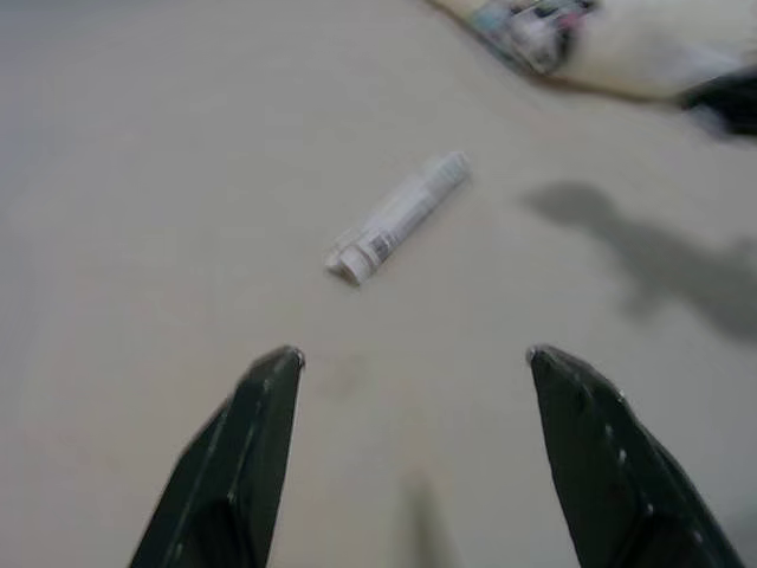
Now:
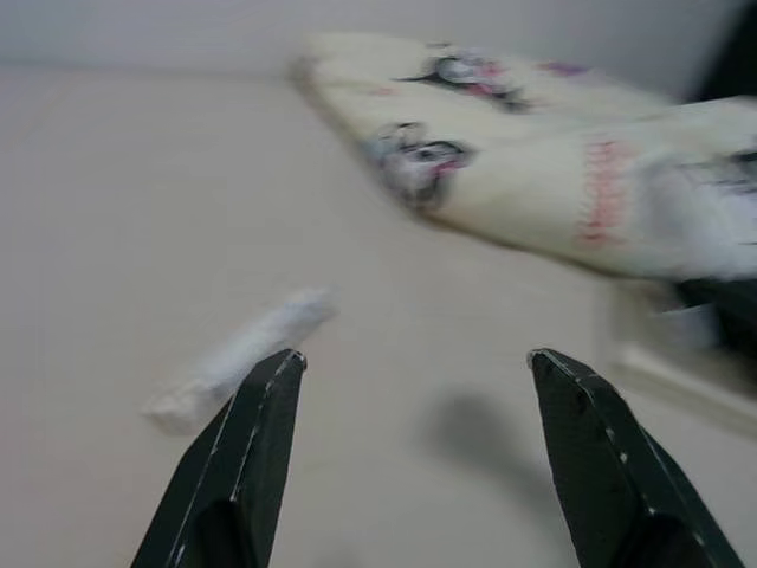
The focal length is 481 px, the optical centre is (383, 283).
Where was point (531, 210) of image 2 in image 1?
[676, 52]
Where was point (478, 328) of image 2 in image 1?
[626, 180]
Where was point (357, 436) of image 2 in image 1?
[521, 277]
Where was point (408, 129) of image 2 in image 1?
out of view
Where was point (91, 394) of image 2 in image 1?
[267, 251]
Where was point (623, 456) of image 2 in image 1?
on the gripper
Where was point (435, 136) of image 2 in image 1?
out of view
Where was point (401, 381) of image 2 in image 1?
[555, 230]
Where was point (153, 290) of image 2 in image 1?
[296, 167]
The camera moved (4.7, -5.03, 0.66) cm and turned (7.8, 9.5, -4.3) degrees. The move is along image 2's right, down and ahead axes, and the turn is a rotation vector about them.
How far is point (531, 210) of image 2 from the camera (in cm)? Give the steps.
In image 1: (676, 52)
Lens distortion: small
Corrected for the turn = (676, 52) rotated by (-7.8, -9.5, 4.3) degrees = (577, 159)
Disparity in y = 159 - 210 = -51 px
Pixels from centre = 159 - 283 = -124 px
Depth = (focal length * move down - pixels from centre * move ahead) / disparity = (481 * (-5.03) - (-124) * 0.66) / (-51) = (-2419.43 - (-81.84)) / (-51) = -2337.59 / (-51) = 45.8 cm
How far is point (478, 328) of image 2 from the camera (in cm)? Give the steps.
In image 1: (626, 180)
Lens distortion: small
Corrected for the turn = (626, 180) rotated by (-7.8, -9.5, 4.3) degrees = (534, 266)
Disparity in y = 266 - 328 = -62 px
Pixels from centre = 266 - 283 = -17 px
Depth = (focal length * move down - pixels from centre * move ahead) / disparity = (481 * (-5.03) - (-17) * 0.66) / (-62) = (-2419.43 - (-11.22)) / (-62) = -2408.21 / (-62) = 38.8 cm
